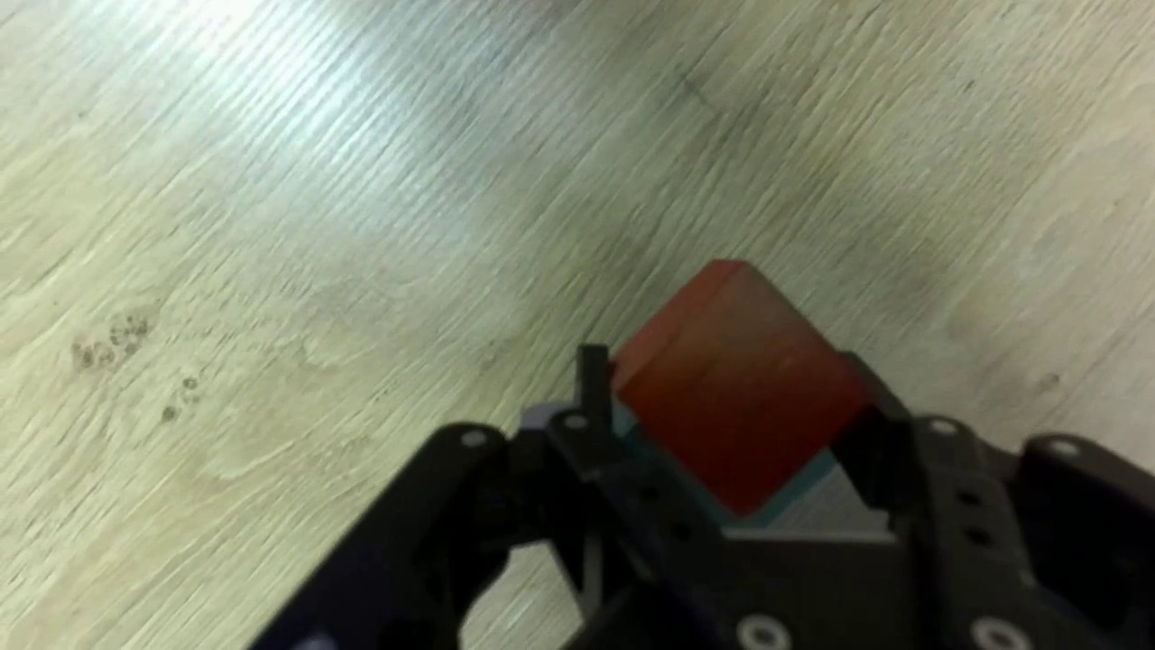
Would the orange block at pixel (743, 394) make it through a 8cm-wide passage?
Yes.
Work out how far the orange block at pixel (743, 394) is from the camera's viewpoint. (in centimeters) A rough figure will do. Just the number.
14
